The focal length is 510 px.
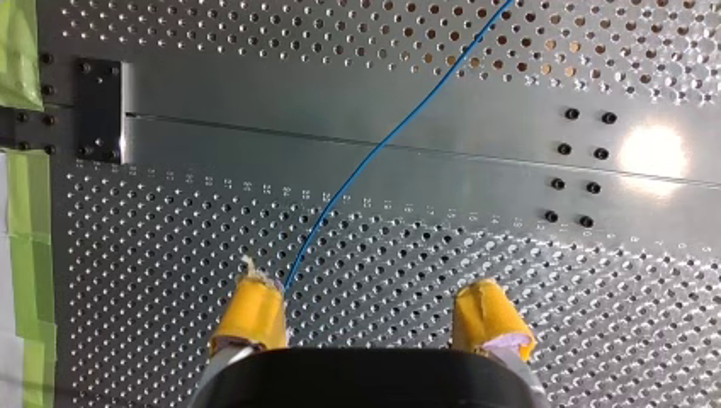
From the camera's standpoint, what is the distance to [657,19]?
0.41 m

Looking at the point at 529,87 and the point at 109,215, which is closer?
the point at 529,87

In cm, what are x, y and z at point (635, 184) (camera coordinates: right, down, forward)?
(23.4, -2.9, 44.2)

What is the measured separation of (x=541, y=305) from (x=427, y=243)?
120mm

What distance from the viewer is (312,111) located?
0.47 metres

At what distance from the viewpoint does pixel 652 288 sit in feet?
1.50

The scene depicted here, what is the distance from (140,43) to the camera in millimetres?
487

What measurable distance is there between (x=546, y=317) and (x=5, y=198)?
0.57 m

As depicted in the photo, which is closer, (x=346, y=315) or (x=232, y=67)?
(x=232, y=67)

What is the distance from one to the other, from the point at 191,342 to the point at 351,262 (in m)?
0.20

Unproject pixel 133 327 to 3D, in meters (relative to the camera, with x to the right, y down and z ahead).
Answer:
(-0.248, 0.118, 0.556)

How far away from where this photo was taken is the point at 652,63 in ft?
1.38

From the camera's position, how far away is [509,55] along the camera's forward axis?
44.0 centimetres

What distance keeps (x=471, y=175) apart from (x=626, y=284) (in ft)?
0.56

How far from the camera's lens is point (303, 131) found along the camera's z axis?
480 mm

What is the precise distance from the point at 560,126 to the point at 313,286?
10.74 inches

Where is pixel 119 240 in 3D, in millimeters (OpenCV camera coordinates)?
(-253, 23, 536)

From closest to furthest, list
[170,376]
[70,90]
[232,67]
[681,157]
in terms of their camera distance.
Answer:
[681,157]
[232,67]
[70,90]
[170,376]

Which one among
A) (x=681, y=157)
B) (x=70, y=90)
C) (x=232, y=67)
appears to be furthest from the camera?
(x=70, y=90)

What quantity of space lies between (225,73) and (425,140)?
0.648ft

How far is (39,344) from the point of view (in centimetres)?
58.2

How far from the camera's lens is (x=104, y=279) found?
0.55m

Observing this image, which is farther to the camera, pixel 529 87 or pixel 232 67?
pixel 232 67
